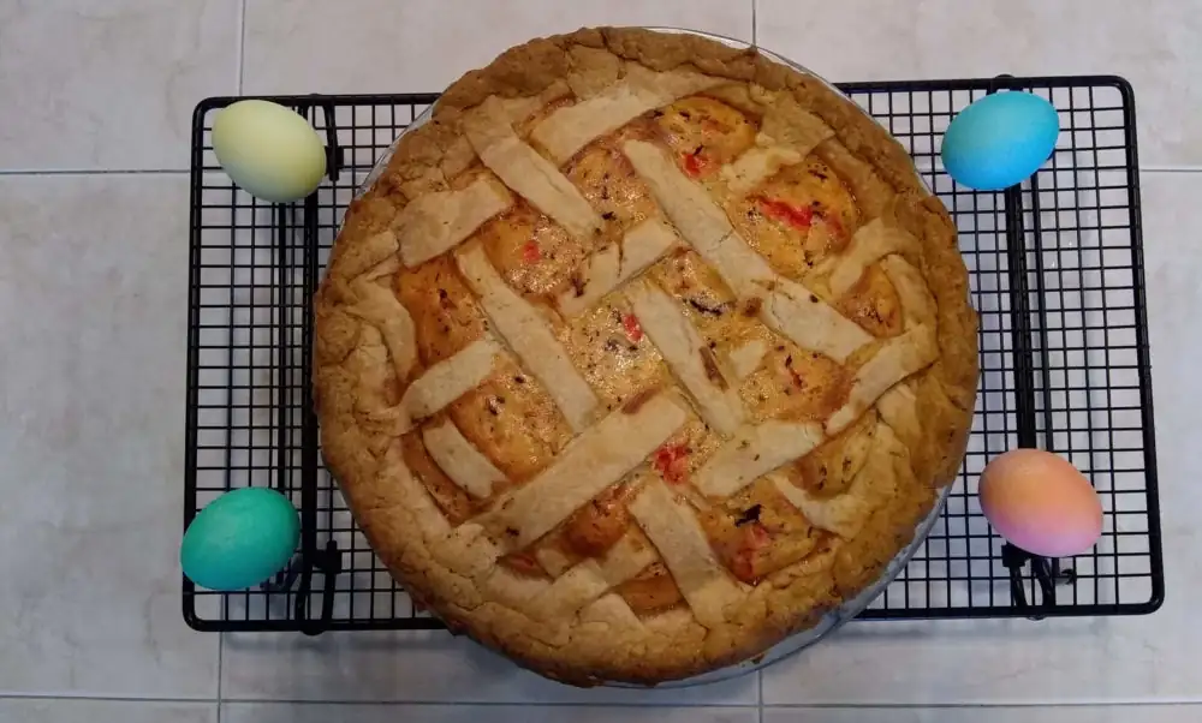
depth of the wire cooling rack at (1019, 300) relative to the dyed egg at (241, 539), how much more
0.092m.
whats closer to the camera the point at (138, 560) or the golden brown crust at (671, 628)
The golden brown crust at (671, 628).
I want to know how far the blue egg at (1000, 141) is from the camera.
0.605m.
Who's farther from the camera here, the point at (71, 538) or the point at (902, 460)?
The point at (71, 538).
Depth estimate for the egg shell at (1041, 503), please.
0.582m.
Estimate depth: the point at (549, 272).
0.585m.
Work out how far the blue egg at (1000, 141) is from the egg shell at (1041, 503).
0.163m.
